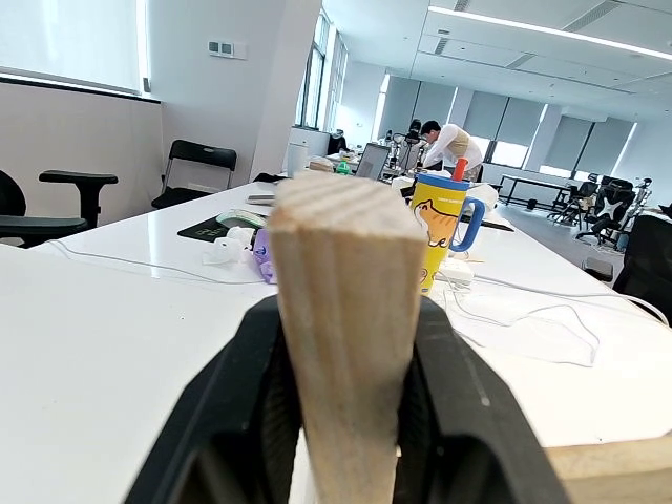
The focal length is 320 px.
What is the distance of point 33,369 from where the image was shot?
0.939 ft

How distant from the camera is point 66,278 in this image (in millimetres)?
432

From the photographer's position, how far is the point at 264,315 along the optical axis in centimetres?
7.0

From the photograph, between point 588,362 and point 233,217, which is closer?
point 588,362

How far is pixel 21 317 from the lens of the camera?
34.5 centimetres

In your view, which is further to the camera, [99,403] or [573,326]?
[573,326]

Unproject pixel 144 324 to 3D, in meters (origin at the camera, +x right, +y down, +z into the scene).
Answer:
(-0.231, 0.058, 0.371)

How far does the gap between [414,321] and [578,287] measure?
0.92 metres

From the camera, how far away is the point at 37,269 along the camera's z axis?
0.44m

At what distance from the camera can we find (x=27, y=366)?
0.943 ft

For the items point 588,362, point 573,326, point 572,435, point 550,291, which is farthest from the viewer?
point 550,291

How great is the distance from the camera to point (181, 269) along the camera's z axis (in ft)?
1.69

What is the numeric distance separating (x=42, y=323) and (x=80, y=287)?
0.09 m

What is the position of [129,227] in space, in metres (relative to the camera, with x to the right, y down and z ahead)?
(-0.427, -0.096, 0.639)

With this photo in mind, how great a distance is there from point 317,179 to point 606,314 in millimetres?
805

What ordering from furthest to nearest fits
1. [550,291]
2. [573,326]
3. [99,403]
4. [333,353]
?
[550,291], [573,326], [99,403], [333,353]

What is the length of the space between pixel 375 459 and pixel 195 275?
1.623 ft

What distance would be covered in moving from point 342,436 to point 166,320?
381 mm

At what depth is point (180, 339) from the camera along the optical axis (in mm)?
360

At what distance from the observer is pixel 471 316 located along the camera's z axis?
0.54 metres

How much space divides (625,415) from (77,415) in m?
0.56

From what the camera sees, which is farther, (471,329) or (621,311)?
(621,311)

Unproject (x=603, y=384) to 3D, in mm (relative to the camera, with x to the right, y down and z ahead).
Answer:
(344, 145, 421)
